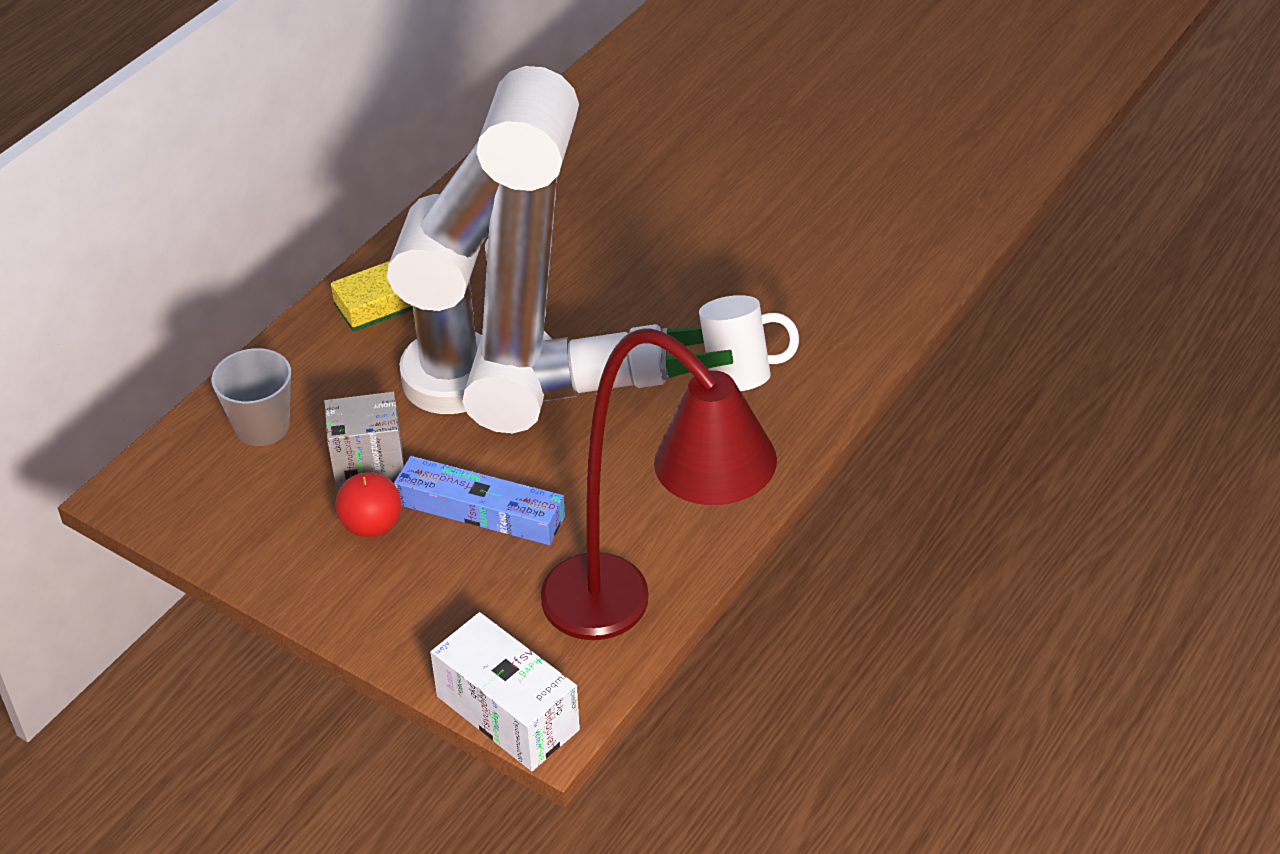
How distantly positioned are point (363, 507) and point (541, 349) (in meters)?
0.26

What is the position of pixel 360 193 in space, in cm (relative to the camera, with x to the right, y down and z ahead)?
(-39.6, -33.1, 282.8)

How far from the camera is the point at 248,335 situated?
273.5 cm

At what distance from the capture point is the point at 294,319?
2.36 meters

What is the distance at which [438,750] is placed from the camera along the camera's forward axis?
2655mm

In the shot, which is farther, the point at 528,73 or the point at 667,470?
the point at 528,73

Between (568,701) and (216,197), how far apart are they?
988 mm

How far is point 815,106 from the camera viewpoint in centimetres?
264.0

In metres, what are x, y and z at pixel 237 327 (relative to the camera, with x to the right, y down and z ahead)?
(-0.546, -0.135, 2.706)

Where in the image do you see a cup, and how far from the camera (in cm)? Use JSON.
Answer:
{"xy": [255, 394], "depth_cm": 224.2}

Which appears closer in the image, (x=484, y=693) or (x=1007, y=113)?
(x=484, y=693)

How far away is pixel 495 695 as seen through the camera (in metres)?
1.88

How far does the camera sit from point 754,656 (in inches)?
108.53

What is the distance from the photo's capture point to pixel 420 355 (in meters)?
2.24

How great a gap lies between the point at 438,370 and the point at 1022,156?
83.8 cm

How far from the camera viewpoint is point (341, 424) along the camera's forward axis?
212.0cm

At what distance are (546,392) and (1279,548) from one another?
126.5 centimetres

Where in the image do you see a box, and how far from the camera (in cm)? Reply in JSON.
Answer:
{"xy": [364, 436], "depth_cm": 211.2}

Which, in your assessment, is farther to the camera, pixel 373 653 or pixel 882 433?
pixel 882 433
